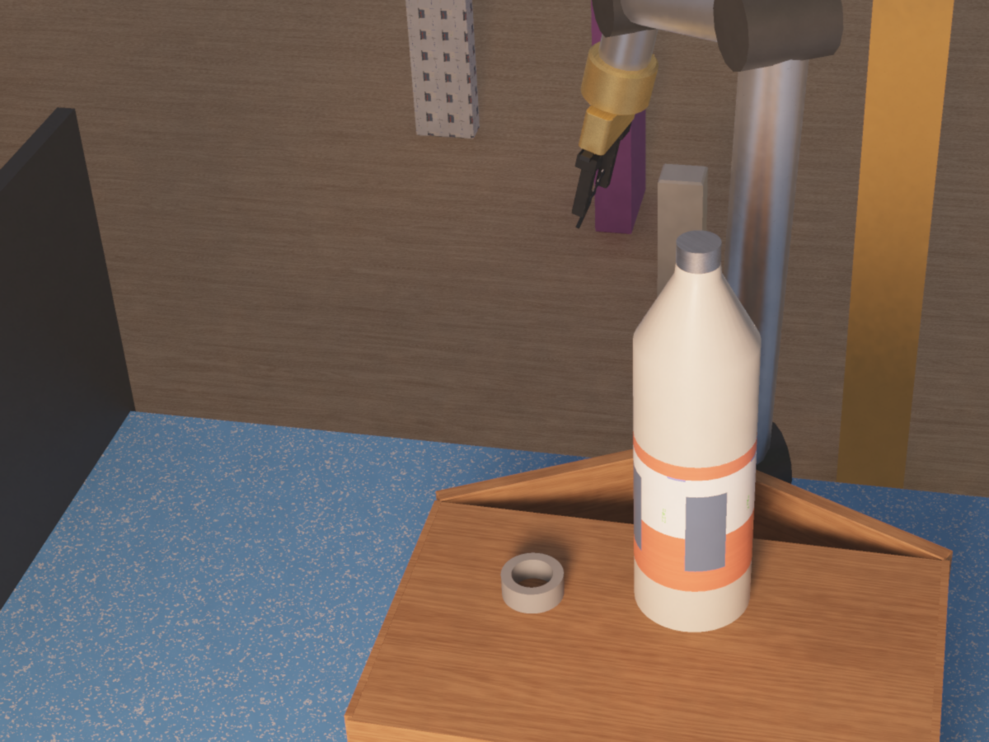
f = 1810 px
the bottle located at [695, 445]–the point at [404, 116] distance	3.55 meters
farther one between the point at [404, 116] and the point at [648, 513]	The point at [404, 116]
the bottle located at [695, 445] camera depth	1.24 meters
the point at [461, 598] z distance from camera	1.39 meters
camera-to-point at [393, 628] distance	1.36 meters
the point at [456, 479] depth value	1.95 meters
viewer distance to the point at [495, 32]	5.10 meters
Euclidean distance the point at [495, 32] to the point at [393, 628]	3.91 meters
